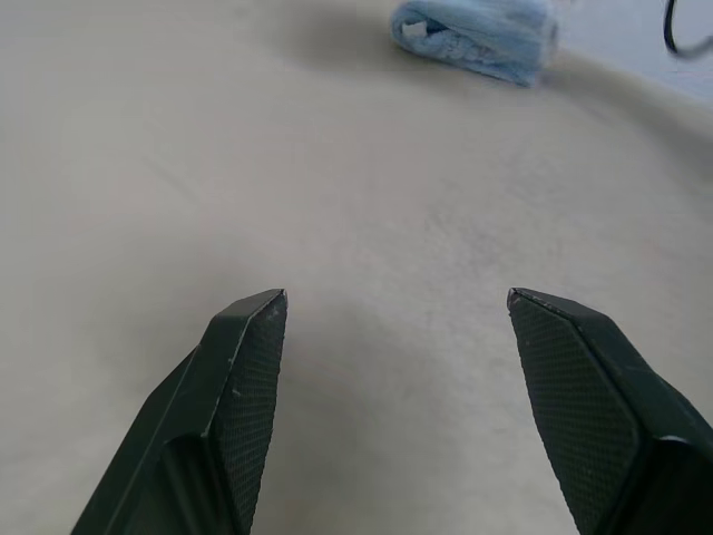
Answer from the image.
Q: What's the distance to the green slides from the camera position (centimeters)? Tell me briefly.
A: I can't tell, because I don't see any green slides.
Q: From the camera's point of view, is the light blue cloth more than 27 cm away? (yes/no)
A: yes
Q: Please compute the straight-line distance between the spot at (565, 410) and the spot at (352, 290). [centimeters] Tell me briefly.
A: Estimated: 12.0 cm.
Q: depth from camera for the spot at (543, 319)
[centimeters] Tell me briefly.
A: Roughly 8.7 cm.
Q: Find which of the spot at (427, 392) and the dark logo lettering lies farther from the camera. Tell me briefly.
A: I can't see the dark logo lettering here.
